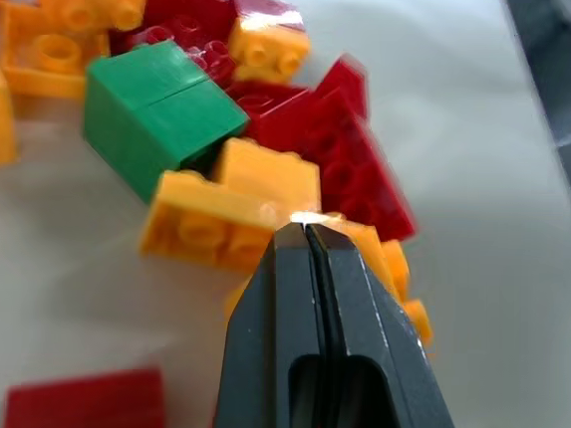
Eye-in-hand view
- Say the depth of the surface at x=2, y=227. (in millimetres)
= 104
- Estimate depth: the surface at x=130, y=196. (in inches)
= 4.9
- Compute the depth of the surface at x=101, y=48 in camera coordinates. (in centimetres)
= 13.2
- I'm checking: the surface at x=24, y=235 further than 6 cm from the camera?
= yes
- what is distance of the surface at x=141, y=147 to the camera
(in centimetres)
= 11.7
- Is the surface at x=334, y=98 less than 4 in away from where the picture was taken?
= no
